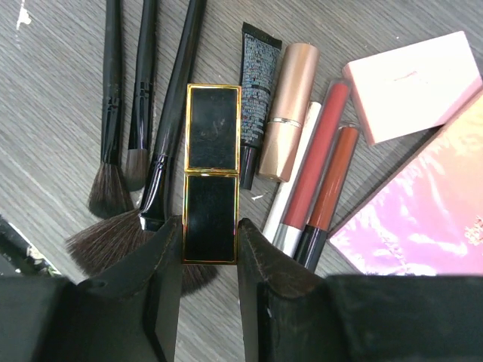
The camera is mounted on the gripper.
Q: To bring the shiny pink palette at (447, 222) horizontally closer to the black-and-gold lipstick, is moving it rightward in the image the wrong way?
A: yes
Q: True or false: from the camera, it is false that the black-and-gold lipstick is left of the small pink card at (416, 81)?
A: false
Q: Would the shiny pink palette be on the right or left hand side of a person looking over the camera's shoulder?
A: right
